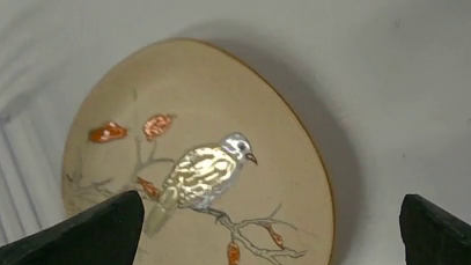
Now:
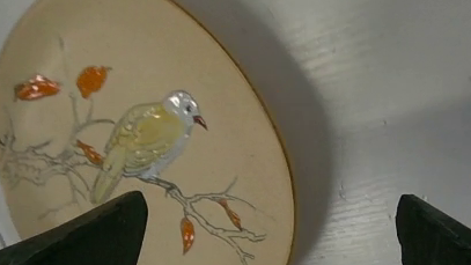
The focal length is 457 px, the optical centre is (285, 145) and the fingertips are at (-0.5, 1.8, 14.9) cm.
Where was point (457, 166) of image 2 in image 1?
[461, 189]
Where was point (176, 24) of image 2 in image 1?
[241, 78]
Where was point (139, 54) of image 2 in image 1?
[202, 104]
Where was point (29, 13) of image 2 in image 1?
[113, 70]
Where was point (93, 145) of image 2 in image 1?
[152, 181]
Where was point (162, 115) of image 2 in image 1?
[217, 153]
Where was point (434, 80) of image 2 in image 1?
[441, 121]
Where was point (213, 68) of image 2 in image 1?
[268, 113]
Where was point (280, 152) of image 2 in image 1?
[324, 178]
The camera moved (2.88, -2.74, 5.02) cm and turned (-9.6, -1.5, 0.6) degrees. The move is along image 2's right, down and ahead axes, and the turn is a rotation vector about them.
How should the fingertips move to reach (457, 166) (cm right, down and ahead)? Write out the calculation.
In image 1: (461, 189)
Lens distortion: small
Without the rotation = (461, 189) rotated by (9.6, 1.5, -0.6) degrees = (475, 110)
Shift in y = 110 - 166 = -56 px
Pixels from centre = 110 - 145 = -35 px
Depth = (focal length * move down - pixels from centre * move ahead) / shift = (457 * (-2.74) - (-35) * 5.02) / (-56) = (-1252.18 - (-175.7)) / (-56) = -1076.48 / (-56) = 19.2 cm
Right of the camera = (x - centre x) * depth / focal length = (457 - 285) * 19.2 / 457 = 7.2 cm
Down from the camera = (y - centre y) * depth / focal length = (166 - 145) * 19.2 / 457 = 0.9 cm
Offset = (right, down, depth) - fingertips = (7.2, 0.9, 19.2) - (-0.5, 1.8, 14.9) = (7.7, -0.9, 4.3) cm
Is that point where the fingertips would close? no
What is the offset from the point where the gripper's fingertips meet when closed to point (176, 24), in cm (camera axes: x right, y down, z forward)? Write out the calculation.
In image 1: (241, 78)
Lens distortion: small
Without the rotation = (241, 78) rotated by (9.6, 1.5, -0.6) degrees = (250, -2)
Shift in x = 250 - 176 = 74 px
Pixels from centre = 250 - 285 = -35 px
Depth = (focal length * move right - pixels from centre * move ahead) / shift = (457 * 2.88 - (-35) * 5.02) / 74 = (1316.16 - (-175.7)) / 74 = 1491.86 / 74 = 20.2 cm
Right of the camera = (x - centre x) * depth / focal length = (176 - 285) * 20.2 / 457 = -4.8 cm
Down from the camera = (y - centre y) * depth / focal length = (24 - 145) * 20.2 / 457 = -5.3 cm
Offset = (right, down, depth) - fingertips = (-4.8, -5.3, 20.2) - (-0.5, 1.8, 14.9) = (-4.3, -7.1, 5.3) cm
Is that point where the fingertips would close? no
